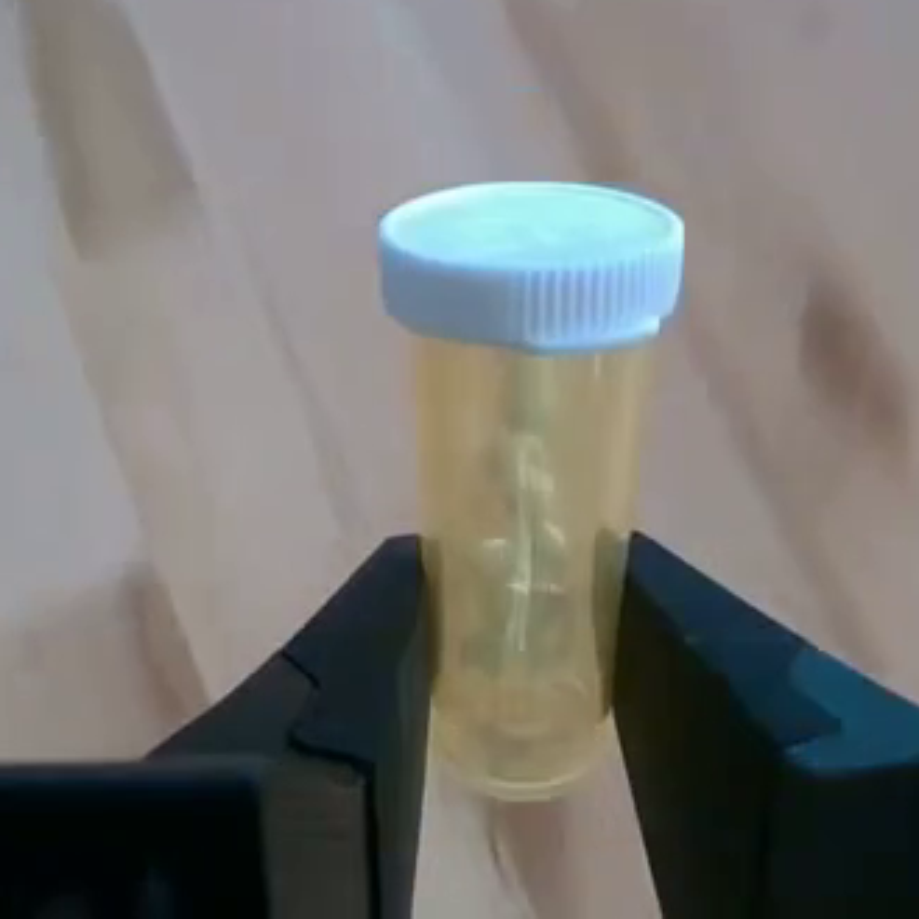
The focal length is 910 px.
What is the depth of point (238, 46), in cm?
20.4
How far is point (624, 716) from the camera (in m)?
0.091
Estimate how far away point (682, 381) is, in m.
0.193
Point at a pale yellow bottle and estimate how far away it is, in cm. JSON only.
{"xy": [532, 266], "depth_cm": 7.9}
